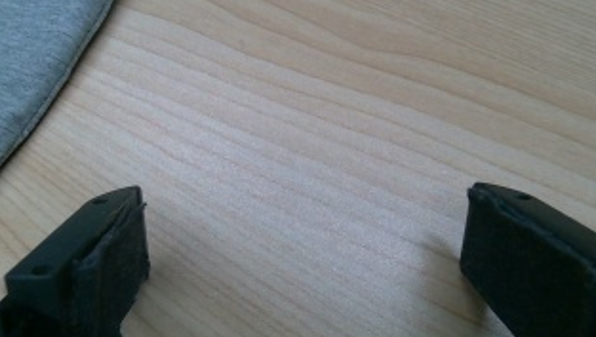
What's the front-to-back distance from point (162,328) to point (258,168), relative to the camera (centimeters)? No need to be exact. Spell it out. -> two centimetres
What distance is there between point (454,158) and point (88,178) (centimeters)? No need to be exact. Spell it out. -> eleven centimetres
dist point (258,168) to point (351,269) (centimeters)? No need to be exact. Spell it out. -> four centimetres
